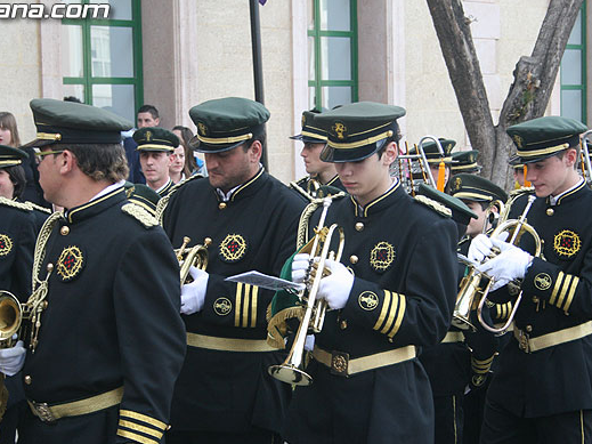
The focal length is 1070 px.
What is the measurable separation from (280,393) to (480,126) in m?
7.29

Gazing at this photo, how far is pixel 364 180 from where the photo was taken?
4.25 m

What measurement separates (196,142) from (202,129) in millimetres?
111

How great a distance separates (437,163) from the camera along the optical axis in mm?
8237

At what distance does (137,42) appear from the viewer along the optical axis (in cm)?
1346

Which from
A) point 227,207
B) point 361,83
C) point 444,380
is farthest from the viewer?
point 361,83

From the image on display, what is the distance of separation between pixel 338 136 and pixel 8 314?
145cm

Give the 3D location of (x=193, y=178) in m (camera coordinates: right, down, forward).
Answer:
(-0.51, -0.21, 5.29)

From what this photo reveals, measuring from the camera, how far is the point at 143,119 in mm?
10836

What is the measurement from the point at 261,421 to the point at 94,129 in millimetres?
1648

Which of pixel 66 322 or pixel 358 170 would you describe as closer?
pixel 66 322

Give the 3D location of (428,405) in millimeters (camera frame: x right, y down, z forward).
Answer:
(525, 728, 4240)

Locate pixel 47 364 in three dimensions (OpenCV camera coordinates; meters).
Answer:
(-0.79, 0.46, 3.43)

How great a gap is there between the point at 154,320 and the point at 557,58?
29.7 ft

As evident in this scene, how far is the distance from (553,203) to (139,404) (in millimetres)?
2712

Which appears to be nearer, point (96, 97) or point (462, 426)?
point (462, 426)

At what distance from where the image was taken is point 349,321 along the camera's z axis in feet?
13.6

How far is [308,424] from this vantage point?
13.9 ft

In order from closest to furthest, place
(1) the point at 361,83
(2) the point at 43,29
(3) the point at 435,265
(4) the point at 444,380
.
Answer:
(3) the point at 435,265, (4) the point at 444,380, (2) the point at 43,29, (1) the point at 361,83

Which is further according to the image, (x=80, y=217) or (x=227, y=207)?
(x=227, y=207)

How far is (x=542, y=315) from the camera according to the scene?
5146mm

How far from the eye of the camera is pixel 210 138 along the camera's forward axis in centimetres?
480

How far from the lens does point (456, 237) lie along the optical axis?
425 cm
